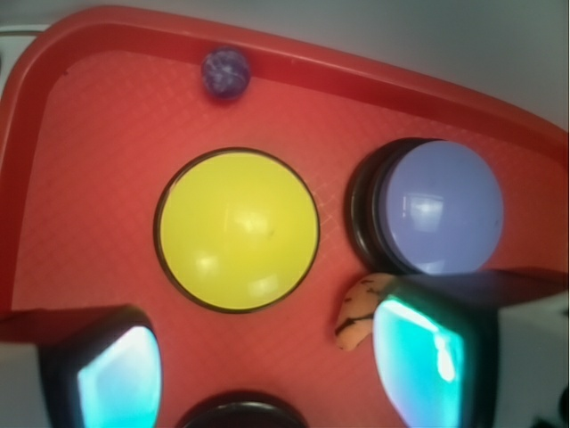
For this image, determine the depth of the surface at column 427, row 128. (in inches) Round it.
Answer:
Looks like 7 inches.
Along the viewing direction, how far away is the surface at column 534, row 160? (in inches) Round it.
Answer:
About 8 inches.
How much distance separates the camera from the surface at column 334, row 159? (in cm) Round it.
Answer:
Approximately 17 centimetres.
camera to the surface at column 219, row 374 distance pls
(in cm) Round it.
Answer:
Roughly 16 centimetres from the viewpoint.
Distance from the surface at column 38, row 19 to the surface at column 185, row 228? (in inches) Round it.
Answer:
They're about 6 inches apart.
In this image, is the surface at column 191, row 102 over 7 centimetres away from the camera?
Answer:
Yes
